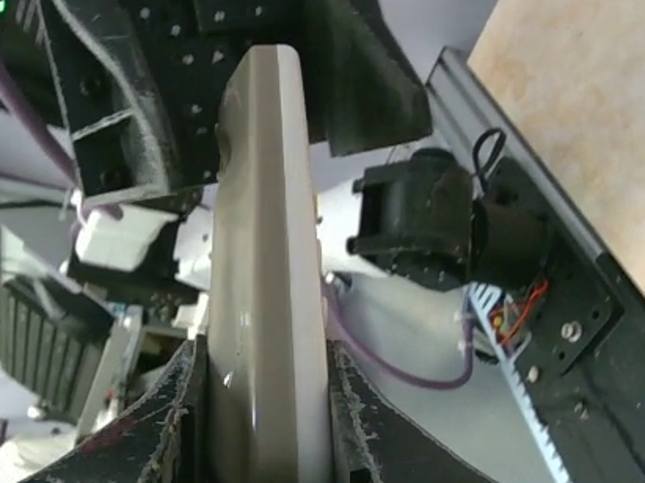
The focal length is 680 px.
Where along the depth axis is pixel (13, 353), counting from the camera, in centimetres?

91.3 centimetres.

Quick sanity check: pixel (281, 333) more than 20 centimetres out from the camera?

No.

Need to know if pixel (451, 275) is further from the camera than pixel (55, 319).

No.

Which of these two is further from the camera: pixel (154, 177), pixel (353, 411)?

Pixel (154, 177).

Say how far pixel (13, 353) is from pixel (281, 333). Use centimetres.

91.0 centimetres.

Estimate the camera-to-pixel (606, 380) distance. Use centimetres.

44.8 centimetres.

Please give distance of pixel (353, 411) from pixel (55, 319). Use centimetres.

71.3 centimetres.

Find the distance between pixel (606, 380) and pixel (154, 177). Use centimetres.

37.3 centimetres.

